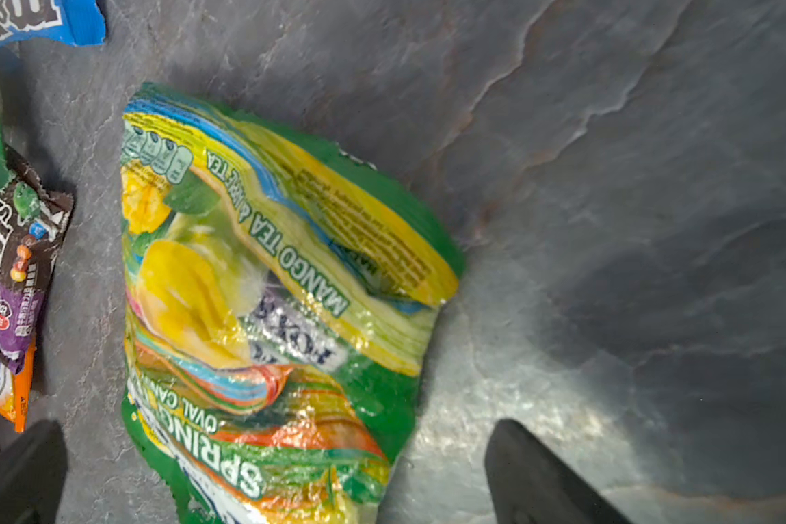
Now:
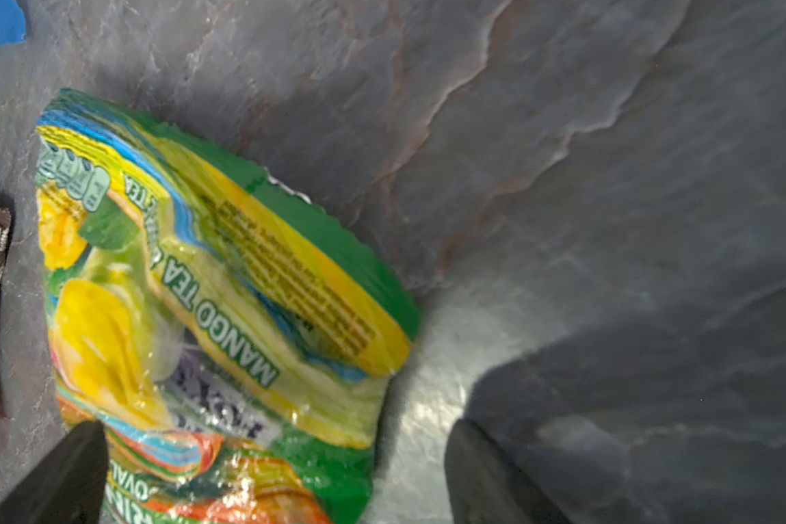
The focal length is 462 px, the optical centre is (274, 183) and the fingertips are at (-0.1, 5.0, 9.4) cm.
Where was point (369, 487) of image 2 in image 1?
[412, 416]
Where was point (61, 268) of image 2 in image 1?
[147, 232]
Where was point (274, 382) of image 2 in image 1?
[344, 312]
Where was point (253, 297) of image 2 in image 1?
[326, 245]
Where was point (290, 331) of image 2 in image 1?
[356, 273]
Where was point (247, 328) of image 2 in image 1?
[323, 268]
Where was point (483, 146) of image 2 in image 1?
[518, 127]
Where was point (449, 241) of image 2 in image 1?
[488, 205]
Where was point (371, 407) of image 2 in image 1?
[423, 335]
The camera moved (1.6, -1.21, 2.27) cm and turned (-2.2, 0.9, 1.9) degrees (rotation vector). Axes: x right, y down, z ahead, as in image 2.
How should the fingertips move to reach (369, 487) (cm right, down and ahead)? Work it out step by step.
In image 1: (412, 416)
Lens distortion: small
Without the rotation = (412, 416) rotated by (2.2, -0.9, -1.9) degrees = (409, 389)
Parallax in y = 389 - 487 = -98 px
Pixels from centre = 389 - 183 = 206 px
Depth = (focal length · move down - pixels from centre · move ahead) / parallax = (462 · (-1.21) - 206 · 2.27) / (-98) = (-559.02 - 467.62) / (-98) = -1026.64 / (-98) = 10.5 cm
Right of the camera ≈ 2.1 cm
Down from the camera ≈ 6.5 cm
From the fingertips = (right, down, depth) - fingertips = (2.1, 6.5, 10.5) - (-0.1, 5.0, 9.4) = (2.2, 1.5, 1.1) cm
Would the fingertips close on that exact spot? maybe
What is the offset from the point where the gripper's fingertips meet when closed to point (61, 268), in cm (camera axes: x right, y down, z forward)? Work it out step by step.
In image 1: (147, 232)
Lens distortion: small
Without the rotation = (147, 232) rotated by (2.2, -0.9, -1.9) degrees = (141, 219)
Parallax in x = 141 - 61 = 80 px
Pixels from centre = 141 - 274 = -133 px
Depth = (focal length · move right - pixels from centre · move ahead) / parallax = (462 · 1.6 - (-133) · 2.27) / 80 = (739.2 - (-301.91)) / 80 = 1041.11 / 80 = 13.0 cm
Right of the camera = (x - centre x) · depth / focal length = (61 - 274) · 13.0 / 462 = -6.0 cm
Down from the camera = (y - centre y) · depth / focal length = (268 - 183) · 13.0 / 462 = 2.4 cm
From the fingertips = (right, down, depth) - fingertips = (-6.0, 2.4, 13.0) - (-0.1, 5.0, 9.4) = (-5.9, -2.6, 3.6) cm
Would the fingertips close on that exact spot? no
